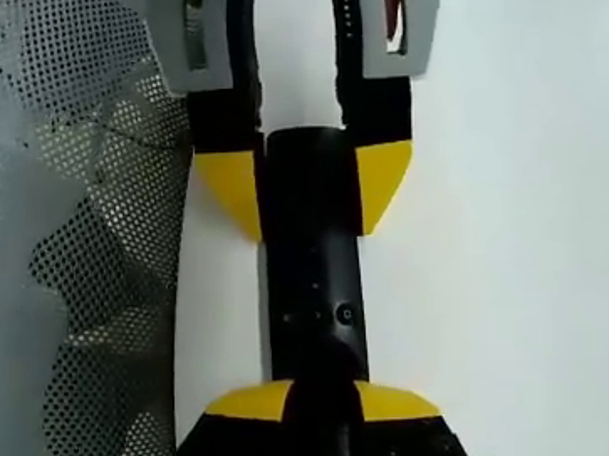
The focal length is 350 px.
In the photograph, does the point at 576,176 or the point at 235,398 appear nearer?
the point at 235,398

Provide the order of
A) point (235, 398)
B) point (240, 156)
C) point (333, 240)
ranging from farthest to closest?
point (333, 240) → point (240, 156) → point (235, 398)

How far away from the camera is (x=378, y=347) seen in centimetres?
14.1

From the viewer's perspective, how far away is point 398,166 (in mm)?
122

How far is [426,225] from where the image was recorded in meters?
0.156

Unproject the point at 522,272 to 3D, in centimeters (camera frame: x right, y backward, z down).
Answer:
(10.5, -14.6, 2.2)

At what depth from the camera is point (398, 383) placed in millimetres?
135

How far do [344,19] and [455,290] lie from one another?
12.0 cm

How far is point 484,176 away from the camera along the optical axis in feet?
0.532

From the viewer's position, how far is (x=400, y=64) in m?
0.100

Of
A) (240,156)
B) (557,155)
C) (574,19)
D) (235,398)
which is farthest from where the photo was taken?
(574,19)

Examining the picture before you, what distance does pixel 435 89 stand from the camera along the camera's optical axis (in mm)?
180

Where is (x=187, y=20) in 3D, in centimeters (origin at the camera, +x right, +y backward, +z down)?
(-3.7, -9.1, -6.3)

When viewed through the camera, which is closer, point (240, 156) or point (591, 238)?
point (240, 156)

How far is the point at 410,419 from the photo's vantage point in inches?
3.00

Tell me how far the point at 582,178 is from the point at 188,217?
220 mm

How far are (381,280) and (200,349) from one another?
85 millimetres

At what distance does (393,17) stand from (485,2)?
0.639 ft

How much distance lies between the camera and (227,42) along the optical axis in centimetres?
9.5

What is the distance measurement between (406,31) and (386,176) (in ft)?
0.174

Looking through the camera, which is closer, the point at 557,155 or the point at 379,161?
the point at 379,161

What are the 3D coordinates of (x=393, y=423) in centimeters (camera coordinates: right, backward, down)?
(2.1, -7.6, 4.9)

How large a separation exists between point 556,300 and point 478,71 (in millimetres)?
143
